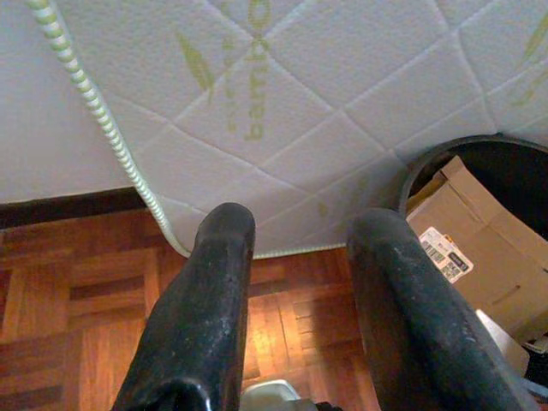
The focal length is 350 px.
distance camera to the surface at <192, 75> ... 26.0 centimeters
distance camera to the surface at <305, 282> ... 62.2 centimeters
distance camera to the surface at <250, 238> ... 8.8 centimeters
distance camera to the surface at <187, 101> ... 28.0 centimeters
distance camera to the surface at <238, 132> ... 32.4 centimeters
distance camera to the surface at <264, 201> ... 44.3 centimeters
